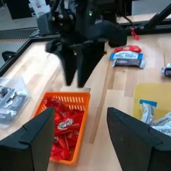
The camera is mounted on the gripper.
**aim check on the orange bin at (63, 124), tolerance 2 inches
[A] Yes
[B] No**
B

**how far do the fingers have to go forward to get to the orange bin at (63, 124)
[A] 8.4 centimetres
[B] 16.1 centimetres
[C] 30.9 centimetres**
B

